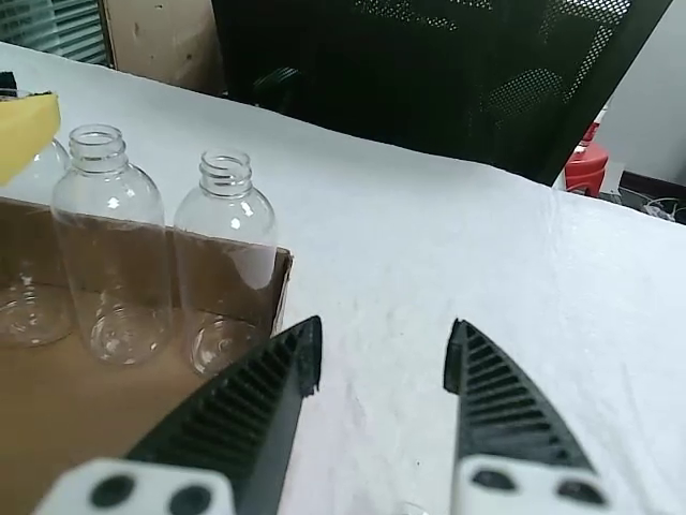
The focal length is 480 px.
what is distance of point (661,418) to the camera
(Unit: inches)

10.3 inches

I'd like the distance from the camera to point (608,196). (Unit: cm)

168.9 centimeters

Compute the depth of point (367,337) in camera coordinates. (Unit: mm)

273 millimeters

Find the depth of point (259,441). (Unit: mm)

87 millimeters

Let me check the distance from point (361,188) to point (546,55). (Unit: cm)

23.7 centimeters

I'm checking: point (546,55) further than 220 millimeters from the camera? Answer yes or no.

yes

